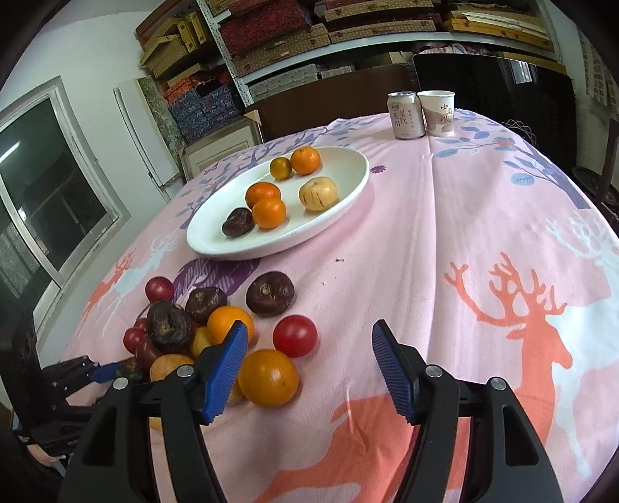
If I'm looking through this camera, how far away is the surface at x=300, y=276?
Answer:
Around 21.3 centimeters
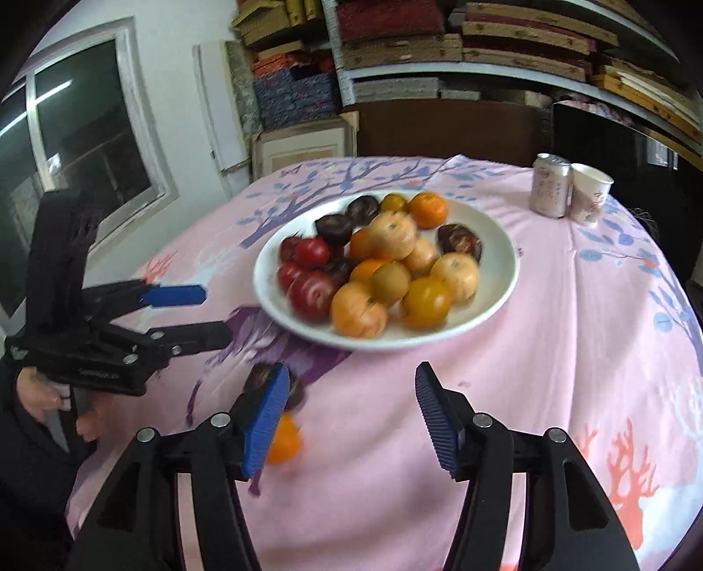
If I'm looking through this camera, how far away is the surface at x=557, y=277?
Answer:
Around 22.5 centimeters
